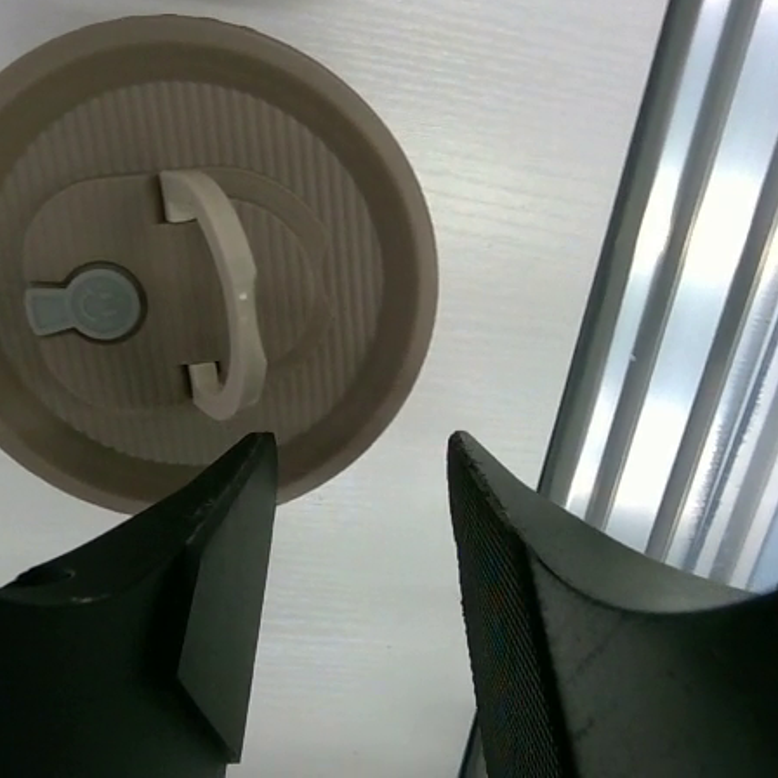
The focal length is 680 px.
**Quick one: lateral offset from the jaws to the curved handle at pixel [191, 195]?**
1.4in left

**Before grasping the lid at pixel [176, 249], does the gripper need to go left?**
Yes

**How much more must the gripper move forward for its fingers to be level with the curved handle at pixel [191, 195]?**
1.5in

